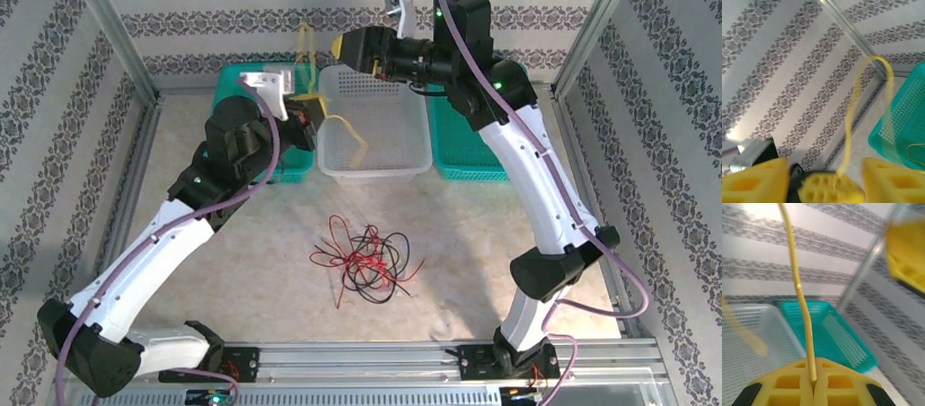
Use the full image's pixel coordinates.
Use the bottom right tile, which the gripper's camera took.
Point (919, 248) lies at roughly 11 cm from the camera.
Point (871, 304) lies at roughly 82 cm from the camera.
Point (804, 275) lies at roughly 67 cm from the camera.
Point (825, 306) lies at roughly 77 cm from the camera.
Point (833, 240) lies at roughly 63 cm from the camera.
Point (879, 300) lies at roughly 79 cm from the camera.
